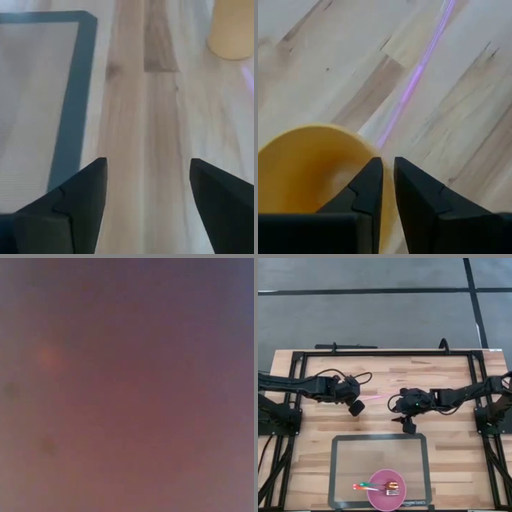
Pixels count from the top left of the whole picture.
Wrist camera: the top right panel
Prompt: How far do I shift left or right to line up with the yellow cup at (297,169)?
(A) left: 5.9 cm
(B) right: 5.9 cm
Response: A

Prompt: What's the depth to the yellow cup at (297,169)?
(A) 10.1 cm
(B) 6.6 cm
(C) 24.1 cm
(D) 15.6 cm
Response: D

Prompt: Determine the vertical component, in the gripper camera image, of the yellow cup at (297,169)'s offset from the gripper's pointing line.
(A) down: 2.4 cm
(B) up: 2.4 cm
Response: A

